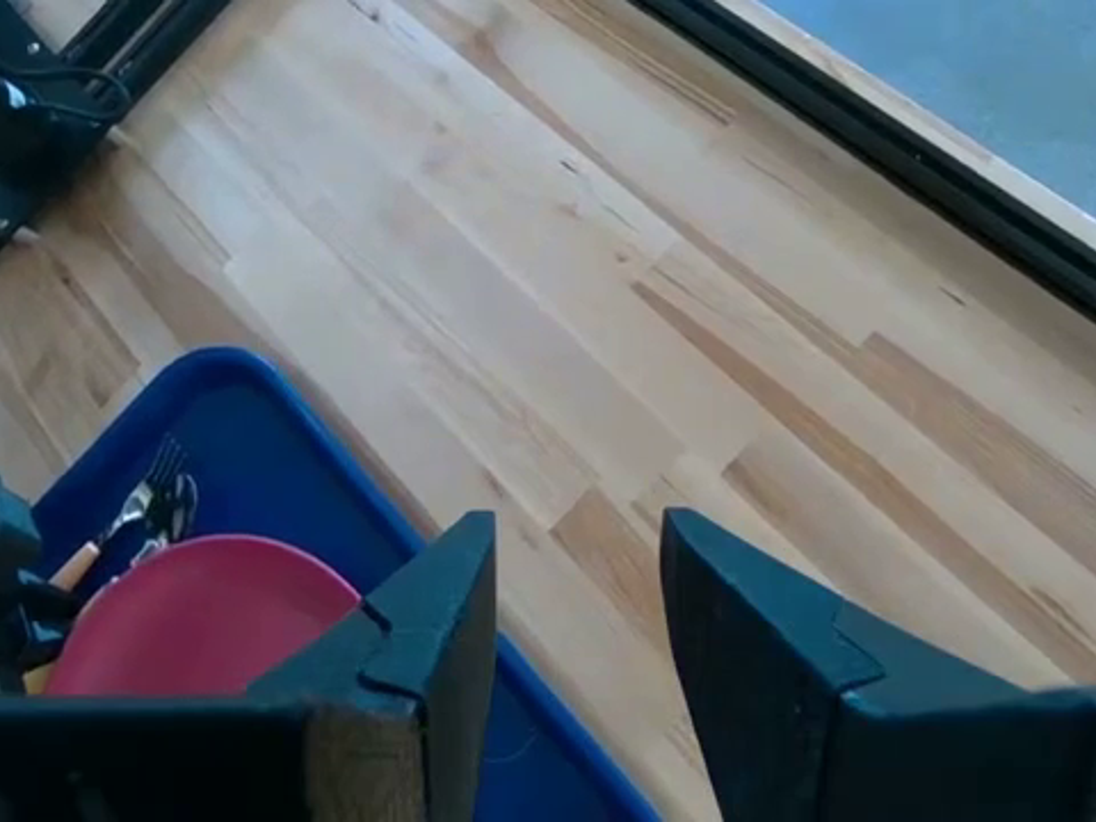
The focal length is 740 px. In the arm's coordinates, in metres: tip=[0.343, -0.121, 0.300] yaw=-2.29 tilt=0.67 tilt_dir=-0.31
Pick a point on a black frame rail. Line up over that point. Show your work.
Black frame rail: at (1012, 229)
Going straight down, the gripper lands at: (711, 585)
Error right in the image ~ 0.164 m
Error up in the image ~ 0.179 m
Image right, in the arm's axes = (cos(yaw), sin(yaw)) = (cos(-2.29), sin(-2.29)) = (-0.659, -0.752)
Image up, in the arm's axes = (-sin(yaw), cos(yaw)) = (0.752, -0.659)
Move = error right * image right + error up * image up = 0.164 * (-0.659, -0.752) + 0.179 * (0.752, -0.659) = (0.027, -0.241) m
Goal = tip + move = (0.343, -0.121) + (0.027, -0.241) = (0.370, -0.362) m
Distance to move = sqrt(0.027**2 + (-0.241)**2) = 0.243 m
Lined up before moving (within 0.02 m)? 0.243 >= 0.02, so no
